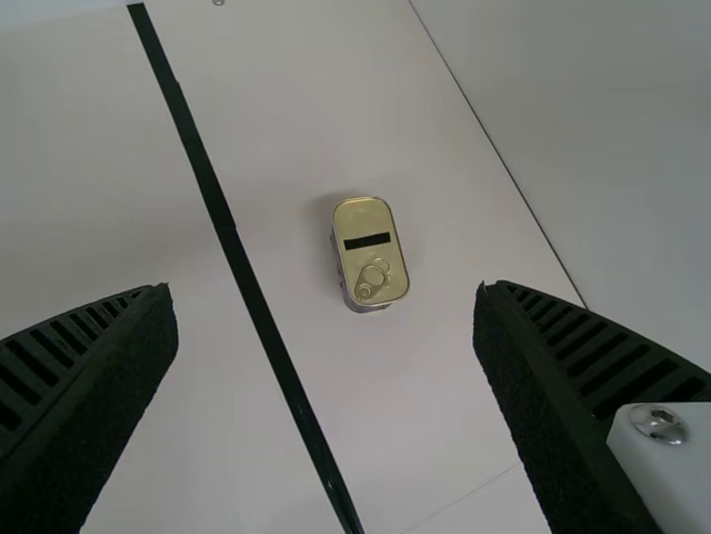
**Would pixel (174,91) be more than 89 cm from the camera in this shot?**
no

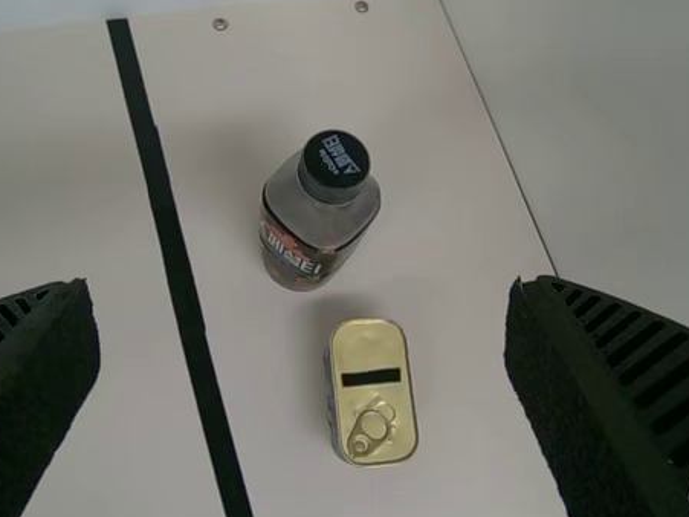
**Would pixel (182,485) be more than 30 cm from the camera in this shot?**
yes

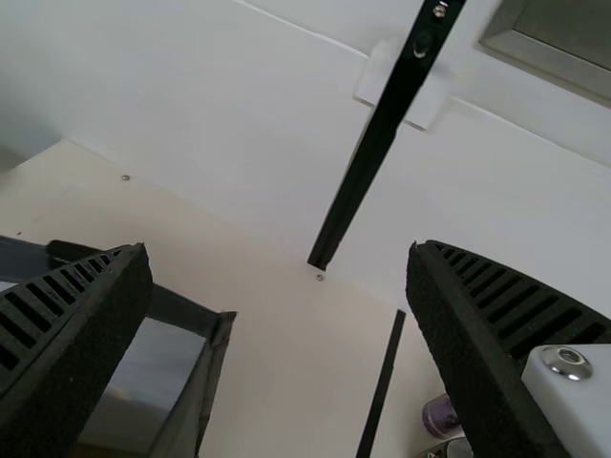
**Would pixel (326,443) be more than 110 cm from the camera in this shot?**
no

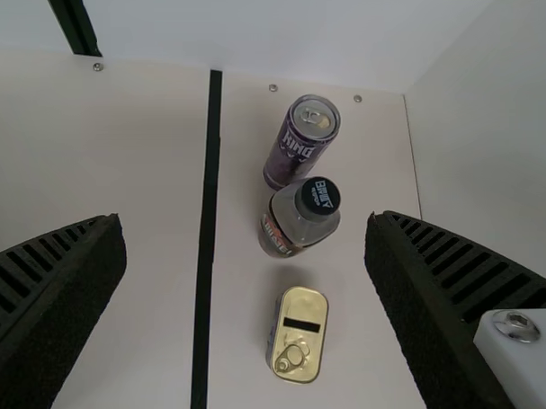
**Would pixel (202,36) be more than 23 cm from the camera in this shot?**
yes

